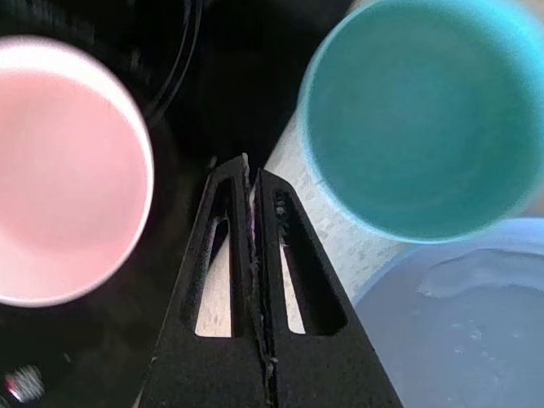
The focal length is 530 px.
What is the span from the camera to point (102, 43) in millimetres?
277

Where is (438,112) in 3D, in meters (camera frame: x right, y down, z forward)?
(0.085, -0.047, 0.287)

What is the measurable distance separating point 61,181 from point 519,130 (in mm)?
229

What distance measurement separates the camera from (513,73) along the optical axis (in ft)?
0.895

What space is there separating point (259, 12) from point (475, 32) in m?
0.108

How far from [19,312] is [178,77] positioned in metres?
0.162

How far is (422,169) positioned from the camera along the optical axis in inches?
11.25

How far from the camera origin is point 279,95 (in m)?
0.285

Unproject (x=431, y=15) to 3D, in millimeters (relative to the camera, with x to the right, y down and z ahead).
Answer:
(79, -95, 279)

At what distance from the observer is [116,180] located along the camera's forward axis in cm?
26.5

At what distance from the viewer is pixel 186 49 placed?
0.917ft

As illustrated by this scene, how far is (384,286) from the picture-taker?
30.3 cm

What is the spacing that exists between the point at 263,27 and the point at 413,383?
21.5 cm

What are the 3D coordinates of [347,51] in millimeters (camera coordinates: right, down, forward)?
(38, -78, 277)

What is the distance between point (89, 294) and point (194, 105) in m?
0.122

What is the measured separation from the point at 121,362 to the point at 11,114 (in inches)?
5.90

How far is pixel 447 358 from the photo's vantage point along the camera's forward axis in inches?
12.44

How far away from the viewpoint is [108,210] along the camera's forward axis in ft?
0.874
